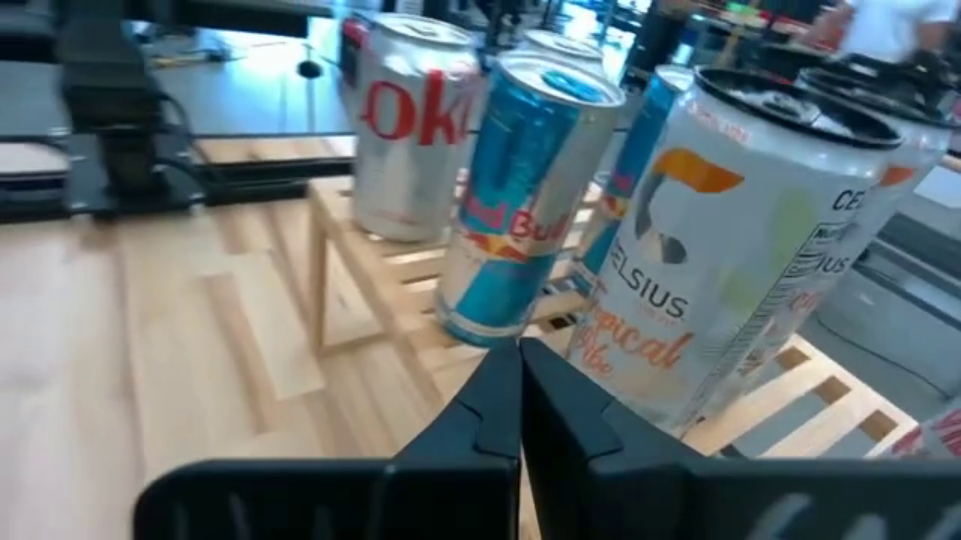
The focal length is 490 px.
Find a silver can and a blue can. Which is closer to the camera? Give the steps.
Silver can: pixel (407, 122), depth ≈ 26.1 cm
Blue can: pixel (526, 195), depth ≈ 19.8 cm
Depths: 19.8 < 26.1
Answer: blue can
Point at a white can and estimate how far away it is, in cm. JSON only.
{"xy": [721, 257], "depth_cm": 13.3}
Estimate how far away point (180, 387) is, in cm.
38.4
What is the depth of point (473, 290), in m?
0.236
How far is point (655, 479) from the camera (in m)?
0.041
